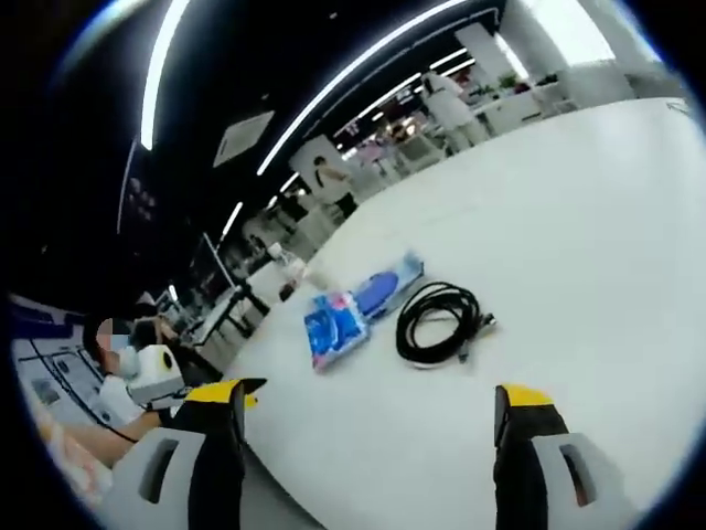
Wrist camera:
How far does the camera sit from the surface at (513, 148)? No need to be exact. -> 21in
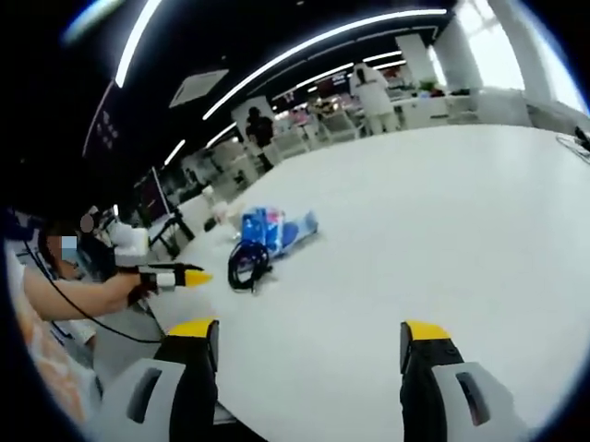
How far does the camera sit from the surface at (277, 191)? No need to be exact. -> 31in
